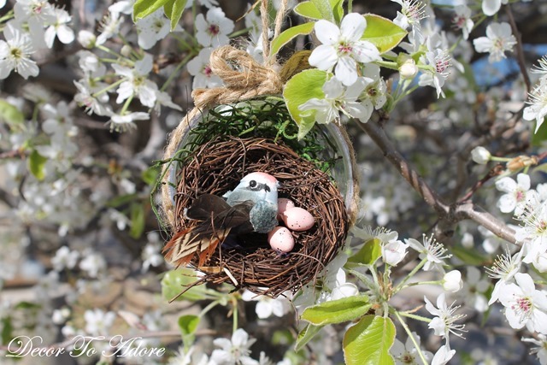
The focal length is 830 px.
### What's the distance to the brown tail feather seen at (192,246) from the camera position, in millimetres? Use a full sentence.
In this image, the depth of the brown tail feather seen at (192,246) is roughly 324mm.

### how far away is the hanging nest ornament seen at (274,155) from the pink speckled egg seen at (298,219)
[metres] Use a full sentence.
The hanging nest ornament seen at (274,155) lies at a distance from the pink speckled egg seen at (298,219) of about 0.032m.

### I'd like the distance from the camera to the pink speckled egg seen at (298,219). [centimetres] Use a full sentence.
Looking through the camera, the pink speckled egg seen at (298,219) is about 34.5cm away.

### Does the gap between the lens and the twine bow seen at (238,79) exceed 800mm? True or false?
False

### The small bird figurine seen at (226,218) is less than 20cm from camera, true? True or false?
False

